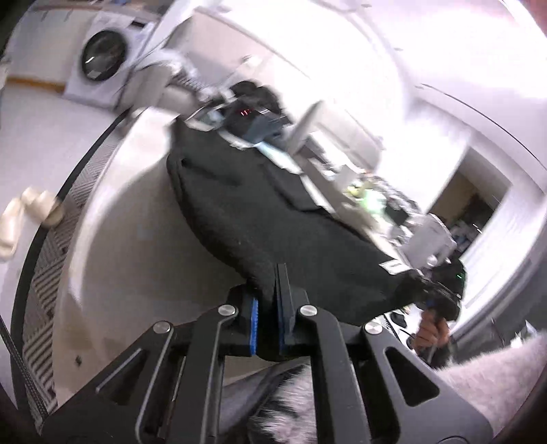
(1) Camera-to-surface at 363,52 range?
Solution: 235 centimeters.
(2) Camera-to-surface at 339,121 range?
Solution: 308 centimeters.
(3) Camera-to-surface at 145,218 range?
Solution: 23 centimeters.
